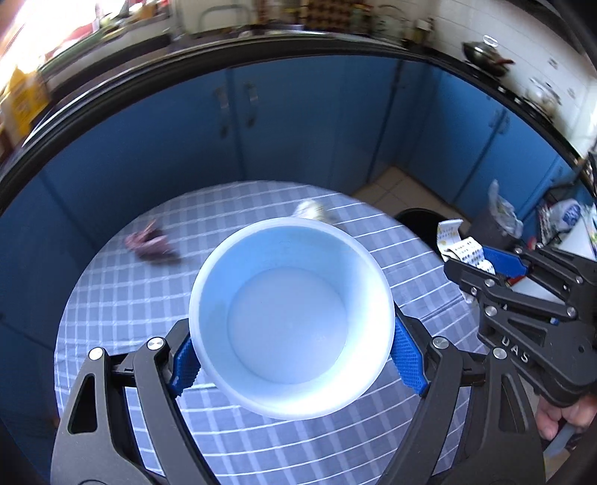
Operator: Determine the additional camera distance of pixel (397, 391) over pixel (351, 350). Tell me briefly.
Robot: By about 3.1 inches.
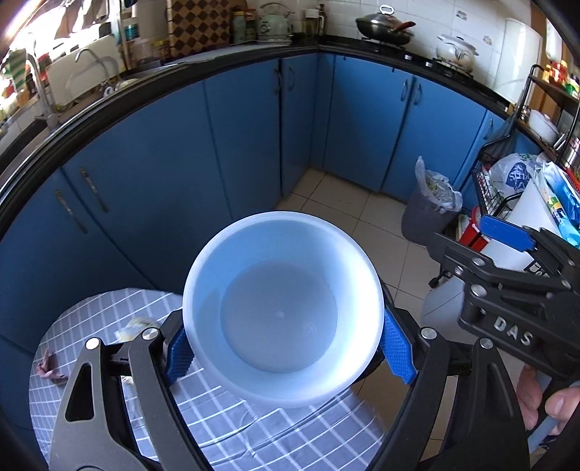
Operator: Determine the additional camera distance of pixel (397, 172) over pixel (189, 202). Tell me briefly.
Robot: By about 19.8 inches.
